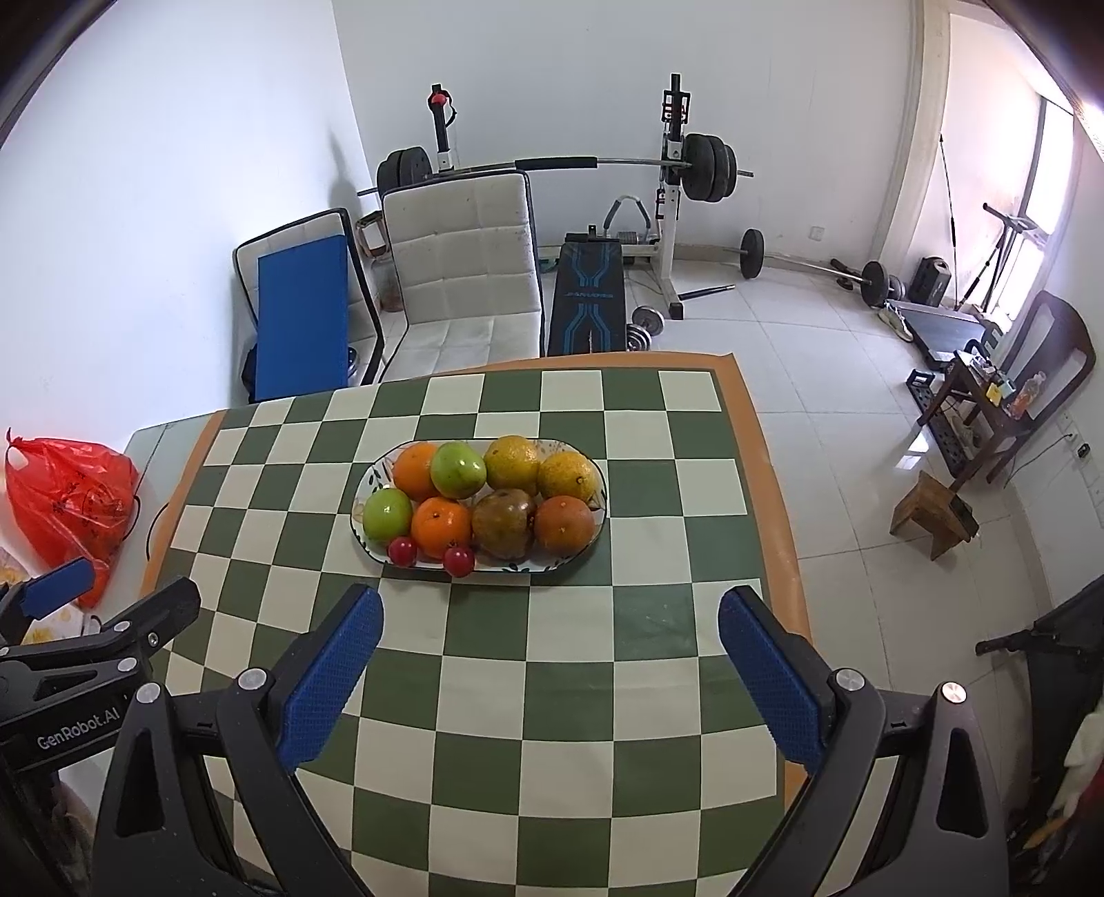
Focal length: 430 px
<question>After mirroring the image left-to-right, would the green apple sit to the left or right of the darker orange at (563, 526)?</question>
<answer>Right</answer>
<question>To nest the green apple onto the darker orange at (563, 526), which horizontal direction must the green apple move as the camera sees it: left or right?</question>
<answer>Right</answer>
